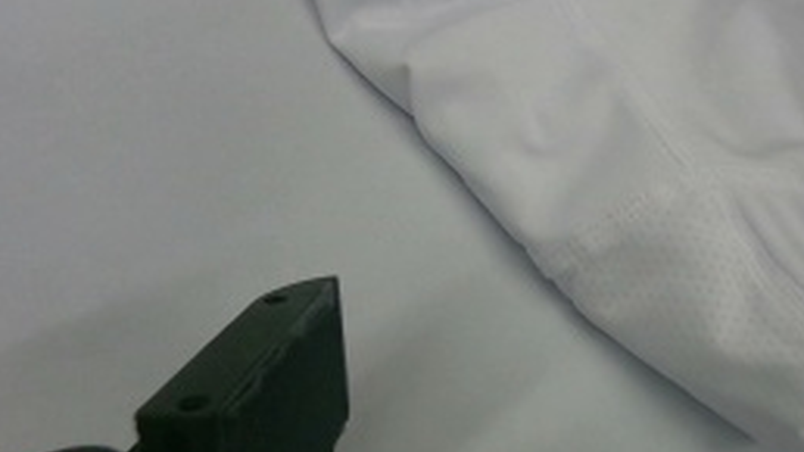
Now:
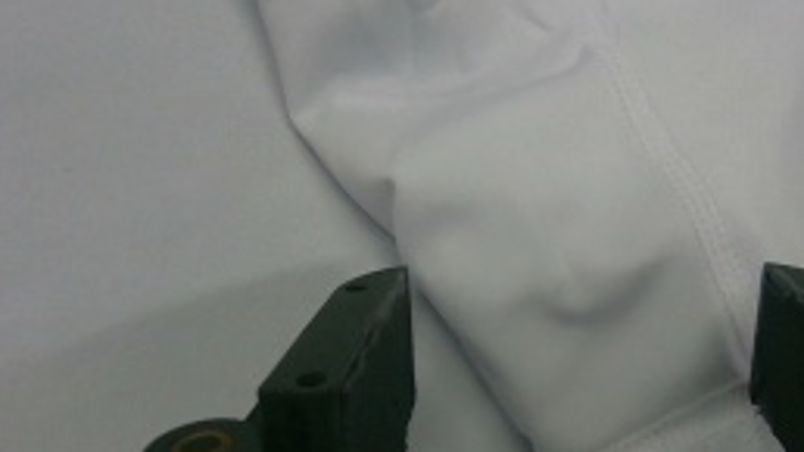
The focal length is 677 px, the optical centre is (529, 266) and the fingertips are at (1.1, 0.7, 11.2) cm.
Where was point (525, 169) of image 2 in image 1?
[502, 53]
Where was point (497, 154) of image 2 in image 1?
[481, 44]
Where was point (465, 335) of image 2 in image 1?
[468, 171]
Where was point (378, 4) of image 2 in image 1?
out of view
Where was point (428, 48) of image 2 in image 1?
out of view
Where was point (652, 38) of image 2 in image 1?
out of view
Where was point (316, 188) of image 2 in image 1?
[350, 87]
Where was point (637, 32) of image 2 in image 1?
out of view
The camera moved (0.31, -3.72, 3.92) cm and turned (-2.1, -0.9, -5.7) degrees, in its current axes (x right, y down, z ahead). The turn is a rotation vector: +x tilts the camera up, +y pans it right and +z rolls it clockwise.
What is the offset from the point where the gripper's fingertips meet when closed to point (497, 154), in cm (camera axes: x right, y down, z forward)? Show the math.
In image 1: (481, 44)
Lens distortion: small
Corrected for the turn = (481, 44) rotated by (2.1, 0.9, 5.7) degrees = (515, 13)
Disparity in y = 13 - 154 = -141 px
Pixels from centre = 13 - 266 = -253 px
Depth = (focal length · move down - pixels from centre · move ahead) / disparity = (677 · (-3.72) - (-253) · 3.92) / (-141) = (-2518.44 - (-991.76)) / (-141) = -1526.68 / (-141) = 10.8 cm
Right of the camera = (x - centre x) · depth / focal length = (497 - 529) · 10.8 / 677 = -0.5 cm
Down from the camera = (y - centre y) · depth / focal length = (154 - 266) · 10.8 / 677 = -1.8 cm
From the fingertips = (right, down, depth) - fingertips = (-0.5, -1.8, 10.8) - (1.1, 0.7, 11.2) = (-1.6, -2.5, -0.4) cm
Is that point where the fingertips would close? no
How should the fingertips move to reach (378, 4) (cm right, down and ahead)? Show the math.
In image 1: out of view, so can't triangulate
Depth by eye ≈ 11.7 cm
Right of the camera = (x - centre x) · depth / focal length = (378 - 529) · 11.7 / 677 = -2.6 cm
Down from the camera = (y - centre y) · depth / focal length = (4 - 266) · 11.7 / 677 = -4.5 cm
From the fingertips = (right, down, depth) - fingertips = (-2.6, -4.5, 11.7) - (1.1, 0.7, 11.2) = (-3.7, -5.2, 0.5) cm
Is that point where the fingertips would close? no
